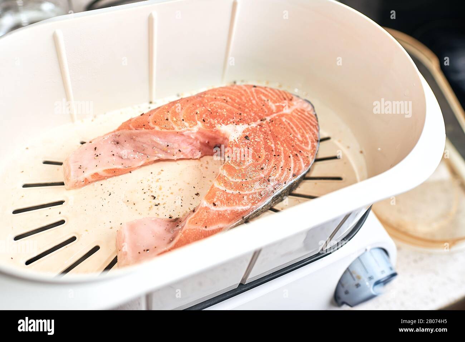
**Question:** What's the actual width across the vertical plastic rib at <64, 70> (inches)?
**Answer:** 0.2 in

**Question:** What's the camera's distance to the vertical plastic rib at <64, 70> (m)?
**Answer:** 0.415 m

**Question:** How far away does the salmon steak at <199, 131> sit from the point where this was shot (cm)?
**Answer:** 42.5 cm

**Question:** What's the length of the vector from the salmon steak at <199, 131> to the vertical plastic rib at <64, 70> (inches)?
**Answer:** 3.9 in

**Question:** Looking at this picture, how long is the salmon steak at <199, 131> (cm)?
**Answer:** 17.5 cm

